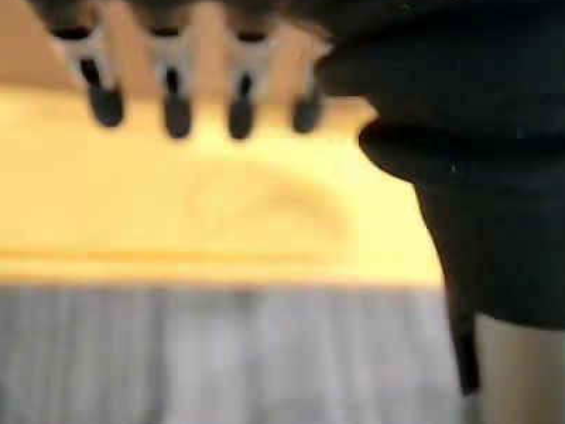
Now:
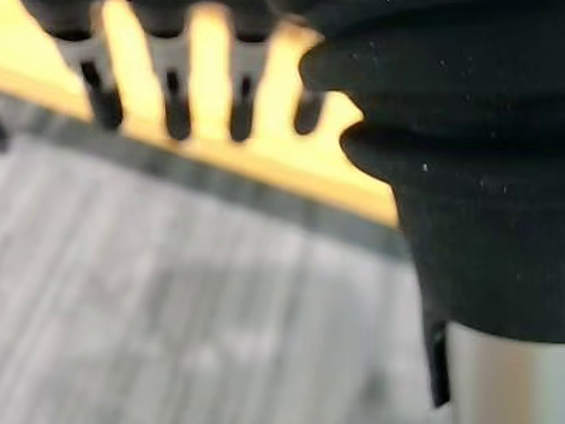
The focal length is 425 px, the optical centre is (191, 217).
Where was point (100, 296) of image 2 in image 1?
out of view
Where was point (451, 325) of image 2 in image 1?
on the gripper
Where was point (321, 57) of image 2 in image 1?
on the gripper
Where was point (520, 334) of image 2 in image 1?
on the gripper
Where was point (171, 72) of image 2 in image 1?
on the gripper
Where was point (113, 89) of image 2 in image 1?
on the gripper
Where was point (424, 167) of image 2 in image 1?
on the gripper
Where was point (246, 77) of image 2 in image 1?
on the gripper
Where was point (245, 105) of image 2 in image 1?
on the gripper
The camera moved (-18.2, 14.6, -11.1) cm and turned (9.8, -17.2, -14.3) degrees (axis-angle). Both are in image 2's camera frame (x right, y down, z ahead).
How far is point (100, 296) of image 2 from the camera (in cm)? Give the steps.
In image 1: out of view, so can't triangulate
Estimated depth ≈ 50.3 cm
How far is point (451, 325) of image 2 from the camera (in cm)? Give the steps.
In image 1: it moves with the camera, so can't triangulate
Estimated depth ≈ 6.5 cm
